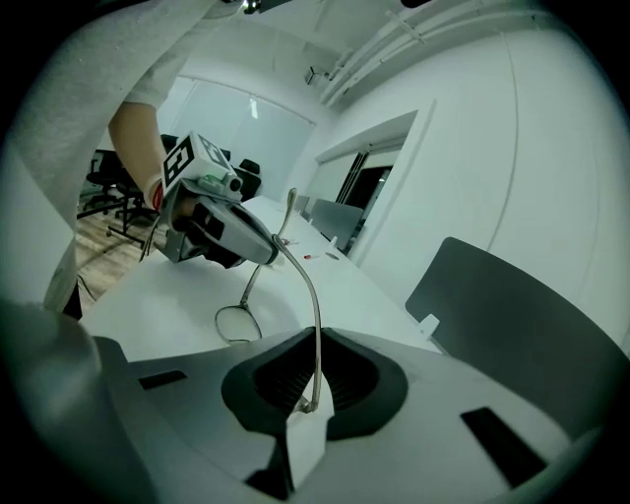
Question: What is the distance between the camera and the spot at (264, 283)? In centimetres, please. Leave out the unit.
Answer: 26.0

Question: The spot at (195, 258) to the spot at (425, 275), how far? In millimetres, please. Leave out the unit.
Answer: 539

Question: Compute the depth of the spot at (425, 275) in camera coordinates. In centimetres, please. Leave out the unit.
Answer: 36.1

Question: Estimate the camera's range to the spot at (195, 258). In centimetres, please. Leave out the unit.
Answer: 21.9

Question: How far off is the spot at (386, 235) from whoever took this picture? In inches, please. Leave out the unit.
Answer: 27.0

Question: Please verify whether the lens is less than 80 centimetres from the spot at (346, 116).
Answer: nope

